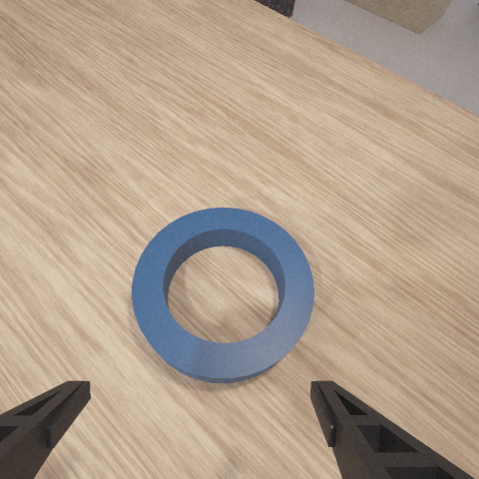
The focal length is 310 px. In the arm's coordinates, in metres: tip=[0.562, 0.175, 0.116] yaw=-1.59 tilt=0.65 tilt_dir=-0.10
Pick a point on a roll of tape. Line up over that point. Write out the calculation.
Roll of tape: pixel (200, 239)
Going straight down, the gripper lands at: (207, 406)
Error right in the image ≈ -0.010 m
Error up in the image ≈ 0.102 m
Image right, in the arm's axes = (cos(yaw), sin(yaw)) = (cos(-1.59), sin(-1.59)) = (-0.019, -1.000)
Image up, in the arm's axes = (-sin(yaw), cos(yaw)) = (1.000, -0.019)
Move = error right × image right + error up × image up = -0.010 × (-0.019, -1.000) + 0.102 × (1.000, -0.019) = (0.102, 0.008) m
Goal = tip + move = (0.562, 0.175) + (0.102, 0.008) = (0.664, 0.183) m
Length of the move = √(0.102² + 0.008²) = 0.102 m
Lined up before moving (within 0.02 m)? 0.102 ≥ 0.02, so no
